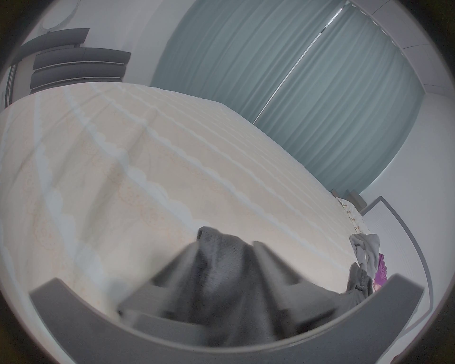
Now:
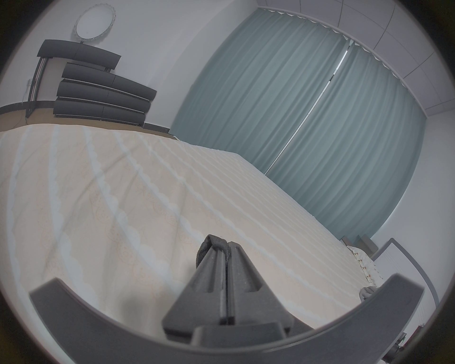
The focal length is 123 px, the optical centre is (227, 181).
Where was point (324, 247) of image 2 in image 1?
[311, 188]
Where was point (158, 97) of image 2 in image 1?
[133, 59]
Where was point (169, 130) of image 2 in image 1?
hidden
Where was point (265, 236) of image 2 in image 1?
[242, 156]
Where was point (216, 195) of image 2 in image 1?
[190, 120]
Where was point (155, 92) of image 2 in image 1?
[129, 54]
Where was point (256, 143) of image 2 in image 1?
[242, 93]
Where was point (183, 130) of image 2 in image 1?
[163, 88]
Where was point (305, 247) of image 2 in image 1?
[289, 179]
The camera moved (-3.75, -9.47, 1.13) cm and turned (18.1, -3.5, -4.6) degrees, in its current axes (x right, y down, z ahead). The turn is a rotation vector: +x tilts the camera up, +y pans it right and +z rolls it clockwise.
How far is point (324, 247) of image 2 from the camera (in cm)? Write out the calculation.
Same point in image 1: (311, 188)
Lens distortion: too large to triangulate
Estimated depth: about 44.0 cm
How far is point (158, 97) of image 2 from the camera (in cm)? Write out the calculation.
Same point in image 1: (133, 59)
Lens distortion: too large to triangulate
Estimated depth: about 134.9 cm
